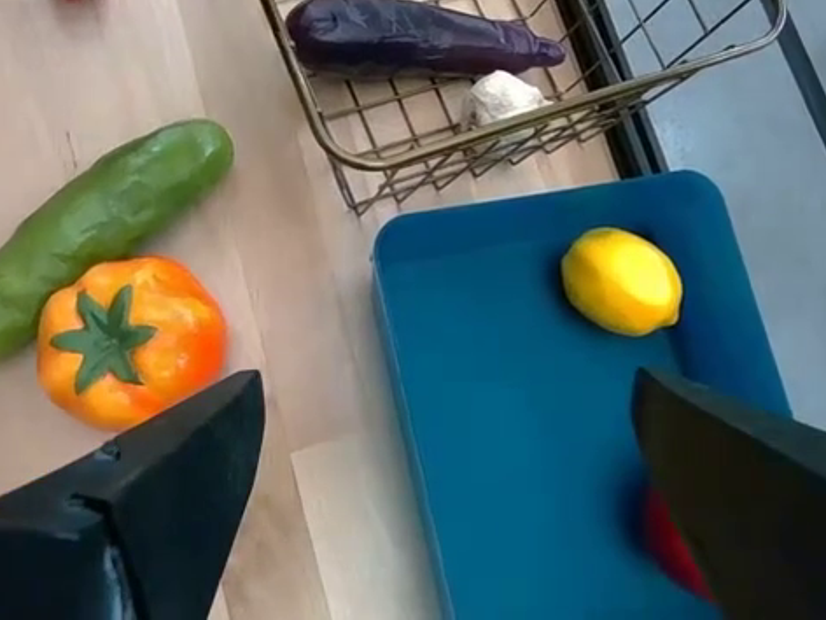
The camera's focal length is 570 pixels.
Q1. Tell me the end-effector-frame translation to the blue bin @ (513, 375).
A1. right: 6.1 cm, down: 9.5 cm and forward: 19.5 cm

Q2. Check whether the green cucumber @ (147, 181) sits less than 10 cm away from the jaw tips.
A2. no

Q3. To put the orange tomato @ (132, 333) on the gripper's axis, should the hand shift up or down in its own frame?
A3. down

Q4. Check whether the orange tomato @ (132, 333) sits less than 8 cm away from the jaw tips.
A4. no

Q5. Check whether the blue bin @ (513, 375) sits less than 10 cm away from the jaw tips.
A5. no

